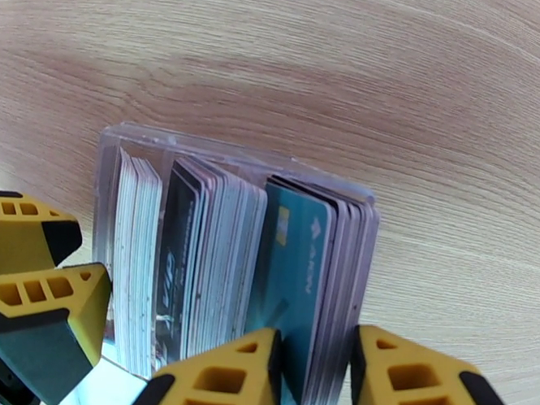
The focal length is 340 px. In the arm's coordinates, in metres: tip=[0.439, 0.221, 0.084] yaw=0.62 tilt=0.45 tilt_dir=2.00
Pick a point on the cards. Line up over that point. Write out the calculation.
Cards: pixel (342, 266)
Spot straight below the gripper: (320, 341)
Offset right in the image: about 0.005 m
Offset up in the image: about 0.026 m
Image right, in the arm's axes = (cos(yaw), sin(yaw)) = (cos(0.62), sin(0.62)) = (0.814, 0.581)
Image up, in the arm's axes = (-sin(yaw), cos(yaw)) = (-0.581, 0.814)
Move = offset right * image right + offset up * image up = 0.005 * (0.814, 0.581) + 0.026 * (-0.581, 0.814) = (-0.011, 0.024) m
Goal = tip + move = (0.439, 0.221) + (-0.011, 0.024) = (0.428, 0.245) m
Distance to move = sqrt((-0.011)^2 + 0.024^2) = 0.026 m
Lined up to begin with (within 0.02 m)? 0.026 >= 0.02, so no
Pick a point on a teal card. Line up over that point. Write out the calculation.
Teal card: pixel (297, 275)
Spot straight below the gripper: (320, 341)
Offset right in the image: about -0.006 m
Offset up in the image: about 0.021 m
Image right, in the arm's axes = (cos(yaw), sin(yaw)) = (cos(0.62), sin(0.62)) = (0.814, 0.581)
Image up, in the arm's axes = (-sin(yaw), cos(yaw)) = (-0.581, 0.814)
Move = offset right * image right + offset up * image up = -0.006 * (0.814, 0.581) + 0.021 * (-0.581, 0.814) = (-0.017, 0.014) m
Goal = tip + move = (0.439, 0.221) + (-0.017, 0.014) = (0.422, 0.235) m
Distance to move = sqrt((-0.017)^2 + 0.014^2) = 0.022 m
Lined up to begin with (within 0.02 m)? 0.022 >= 0.02, so no
